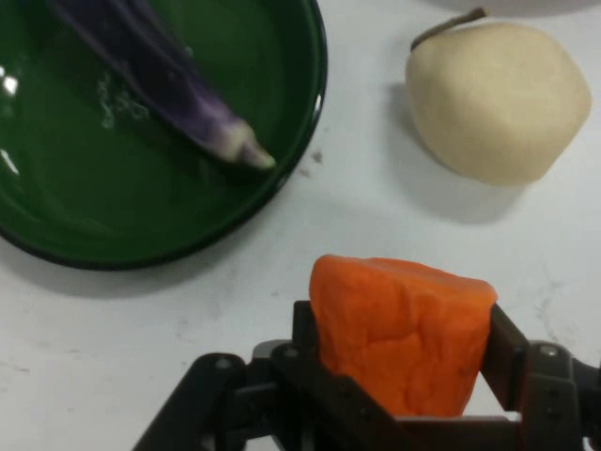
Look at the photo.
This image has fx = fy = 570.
Question: Would the camera flash's light be weaker by the time it reached the pale yellow pear-like fruit at (497, 98) than at the orange chunk?
A. yes
B. no
Answer: A. yes

Question: Suppose a laser rangefinder on the camera measures both. Which reflection returns sooner, the purple eggplant or the orange chunk?
A. the orange chunk
B. the purple eggplant
Answer: A. the orange chunk

Question: Is it untrue that the purple eggplant is not left of the pale yellow pear-like fruit at (497, 98)?
A. no
B. yes
Answer: B. yes

Question: Which direction, right or left, must x grow across the image so that the pale yellow pear-like fruit at (497, 98) gets a larger x than the purple eggplant?
A. left
B. right
Answer: B. right

Question: Which thirds line could the green plate at (84, 202) reach without crossing the centre of the frame: right or left?
A. right
B. left
Answer: B. left

Question: Would the test x > width / 2 evaluate to true for the orange chunk?
A. yes
B. no
Answer: A. yes

